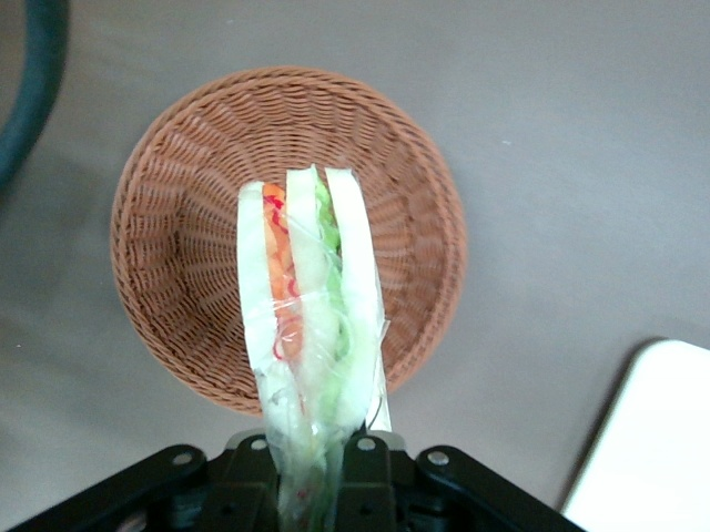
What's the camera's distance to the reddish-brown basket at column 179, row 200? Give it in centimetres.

38.7 centimetres or so.

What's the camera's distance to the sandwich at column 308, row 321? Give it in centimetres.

12.3 centimetres or so.

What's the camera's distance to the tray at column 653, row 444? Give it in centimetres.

42.6 centimetres or so.

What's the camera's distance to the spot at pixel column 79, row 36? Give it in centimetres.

38.0 centimetres or so.

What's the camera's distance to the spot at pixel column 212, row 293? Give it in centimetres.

40.4 centimetres or so.

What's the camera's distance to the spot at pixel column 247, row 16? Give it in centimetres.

37.4 centimetres or so.

